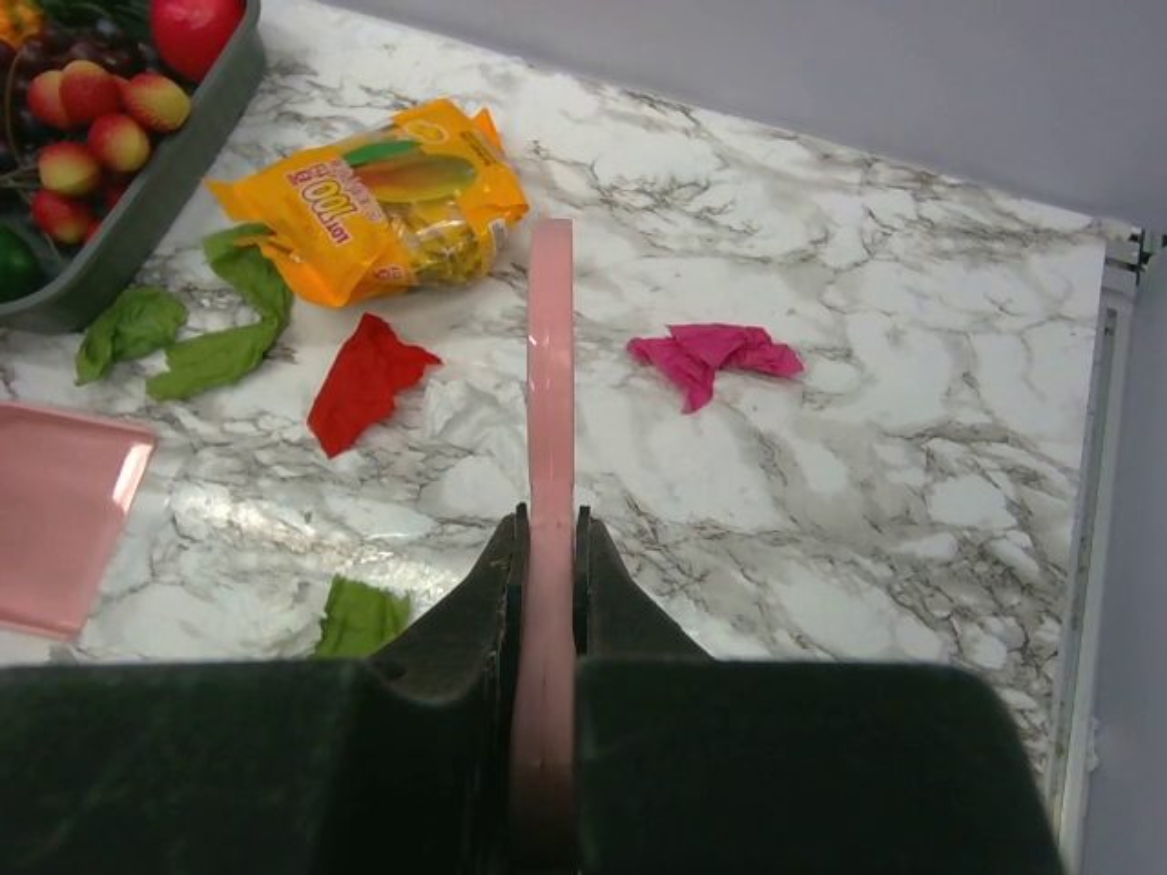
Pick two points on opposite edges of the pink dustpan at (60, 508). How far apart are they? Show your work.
True size ≈ 14.8 cm
Opposite edges: (36, 631), (79, 416)
Size in the image = √((79 - 36)² + (631 - 416)²) = 219 px
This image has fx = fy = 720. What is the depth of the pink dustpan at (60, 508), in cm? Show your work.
Distance = focal length × true size / size in the image = 720 × 14.8 / 219 = 48.7 cm
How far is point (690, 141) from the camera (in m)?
0.593
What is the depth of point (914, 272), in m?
0.550
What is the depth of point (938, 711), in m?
0.031
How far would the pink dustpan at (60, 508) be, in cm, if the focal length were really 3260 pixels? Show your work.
Distance = focal length × true size / size in the image = 3260 × 14.8 / 219 = 220.3 cm
